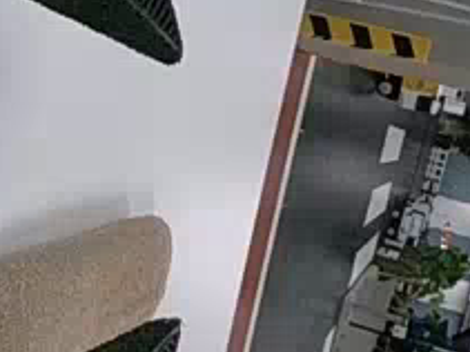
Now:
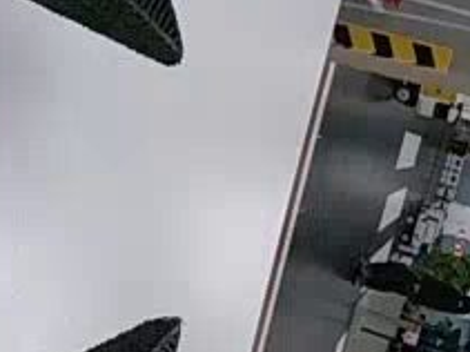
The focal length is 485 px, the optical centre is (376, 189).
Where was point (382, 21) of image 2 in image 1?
[360, 12]
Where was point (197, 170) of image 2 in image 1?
[162, 150]
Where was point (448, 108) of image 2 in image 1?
[431, 100]
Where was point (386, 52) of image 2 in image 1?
[365, 43]
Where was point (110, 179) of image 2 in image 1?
[67, 155]
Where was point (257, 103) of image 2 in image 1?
[224, 83]
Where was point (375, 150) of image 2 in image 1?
[357, 144]
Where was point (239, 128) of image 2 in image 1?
[206, 108]
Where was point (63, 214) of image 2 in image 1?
[16, 190]
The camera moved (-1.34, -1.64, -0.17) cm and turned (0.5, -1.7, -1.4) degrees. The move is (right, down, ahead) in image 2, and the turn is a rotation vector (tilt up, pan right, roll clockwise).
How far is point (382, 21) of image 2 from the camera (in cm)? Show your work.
In image 1: (360, 12)
Lens distortion: small
With the camera's turn undone = (360, 12) rotated by (-0.5, 1.7, 1.4) degrees = (379, 17)
Parallax in y = 17 - 21 = -4 px, too small to triangulate
Depth by eye ~ 205.0 cm
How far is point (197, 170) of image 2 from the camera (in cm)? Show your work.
In image 1: (162, 150)
Lens distortion: small
With the camera's turn undone = (162, 150) rotated by (-0.5, 1.7, 1.4) degrees = (180, 150)
Parallax in y = 150 - 170 = -20 px
Pixels from centre = 150 - 189 = -39 px
Depth = (focal length * move down - pixels from centre * move ahead) / parallax = (485 * (-1.64) - (-39) * (-0.17)) / (-20) = (-795.4 - 6.63) / (-20) = -802.03 / (-20) = 40.1 cm
